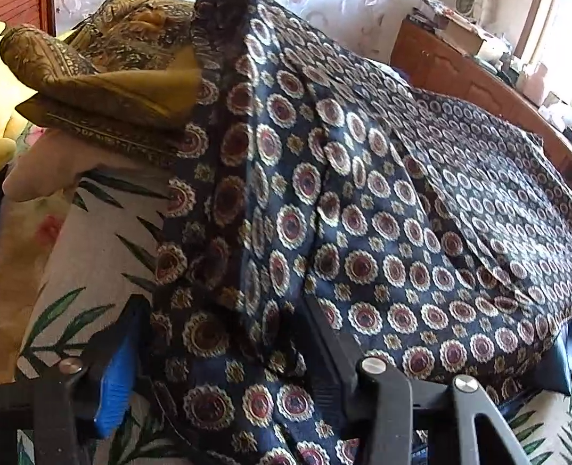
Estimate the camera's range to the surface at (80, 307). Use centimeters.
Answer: 11.0 centimeters
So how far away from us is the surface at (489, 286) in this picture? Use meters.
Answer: 0.175 meters
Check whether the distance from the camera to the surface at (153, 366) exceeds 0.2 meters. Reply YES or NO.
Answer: NO
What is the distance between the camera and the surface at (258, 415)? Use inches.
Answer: 3.6 inches
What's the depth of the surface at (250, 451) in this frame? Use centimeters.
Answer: 8.5 centimeters
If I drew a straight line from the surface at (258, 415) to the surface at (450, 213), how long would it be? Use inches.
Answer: 6.3 inches
